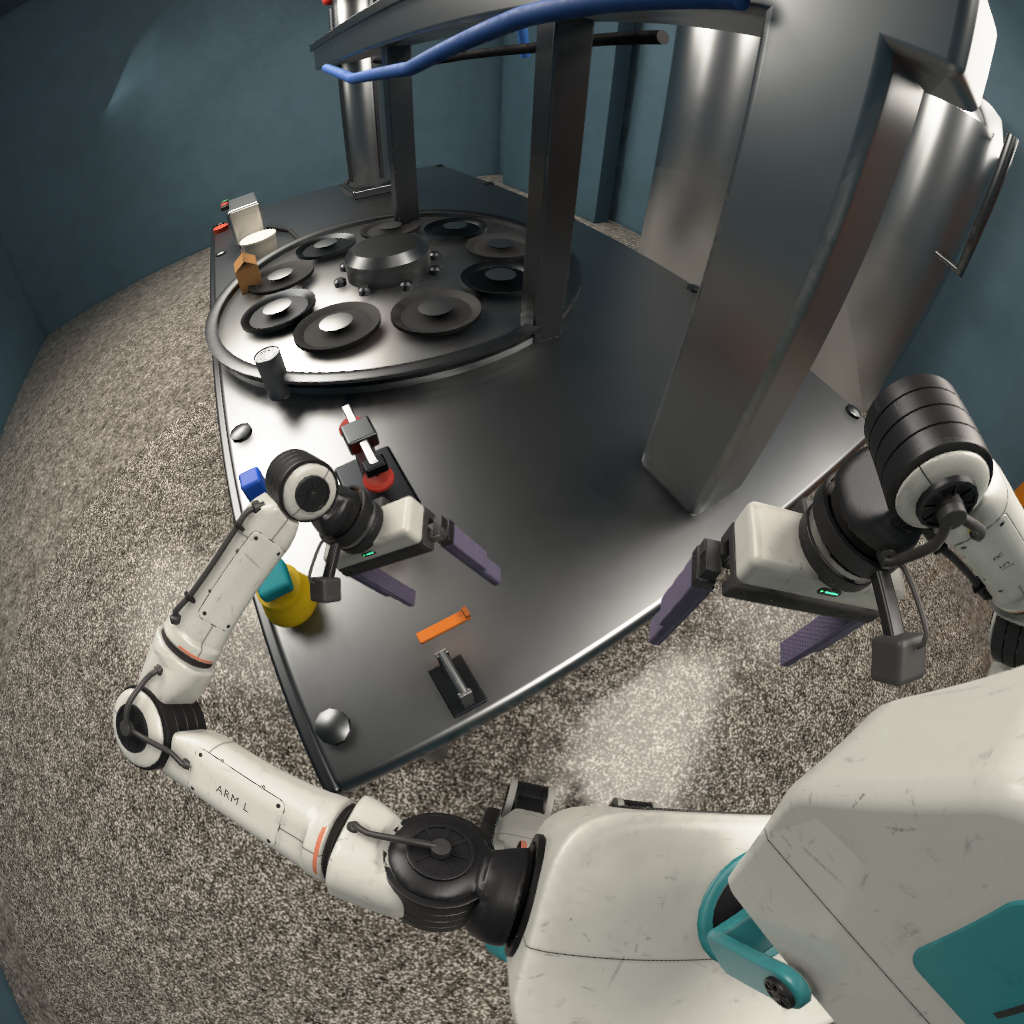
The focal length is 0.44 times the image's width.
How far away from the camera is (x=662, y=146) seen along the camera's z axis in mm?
2475

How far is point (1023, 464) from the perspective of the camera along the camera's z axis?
1.622 meters

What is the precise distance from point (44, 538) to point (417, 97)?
6.015m

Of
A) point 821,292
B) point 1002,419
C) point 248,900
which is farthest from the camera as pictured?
point 1002,419

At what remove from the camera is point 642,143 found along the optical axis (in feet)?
10.684

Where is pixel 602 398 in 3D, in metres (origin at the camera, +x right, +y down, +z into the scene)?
(0.222, -0.279, 1.076)

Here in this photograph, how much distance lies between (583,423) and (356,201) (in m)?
2.197

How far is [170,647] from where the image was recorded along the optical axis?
0.326 m

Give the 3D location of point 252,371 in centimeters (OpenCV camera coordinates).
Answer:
(-68.8, -37.2, 102.6)

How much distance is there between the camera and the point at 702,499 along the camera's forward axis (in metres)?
0.821

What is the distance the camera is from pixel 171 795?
1.116 meters

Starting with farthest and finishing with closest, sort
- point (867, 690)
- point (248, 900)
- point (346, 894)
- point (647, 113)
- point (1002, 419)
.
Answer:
1. point (647, 113)
2. point (1002, 419)
3. point (867, 690)
4. point (248, 900)
5. point (346, 894)

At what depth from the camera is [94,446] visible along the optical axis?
209.9cm

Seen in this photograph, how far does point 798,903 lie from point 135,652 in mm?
2226

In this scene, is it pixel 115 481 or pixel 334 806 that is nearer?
pixel 334 806

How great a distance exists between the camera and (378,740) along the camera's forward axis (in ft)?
2.024

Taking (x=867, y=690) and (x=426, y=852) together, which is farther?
(x=867, y=690)

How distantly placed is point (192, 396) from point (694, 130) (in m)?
3.814

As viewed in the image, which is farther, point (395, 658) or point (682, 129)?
point (682, 129)

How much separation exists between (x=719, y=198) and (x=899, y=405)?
347.5 cm

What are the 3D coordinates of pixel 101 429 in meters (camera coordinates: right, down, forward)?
(-2.842, -0.571, 2.189)

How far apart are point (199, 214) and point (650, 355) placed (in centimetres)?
567.0

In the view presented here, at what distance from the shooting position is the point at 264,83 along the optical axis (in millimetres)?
2847
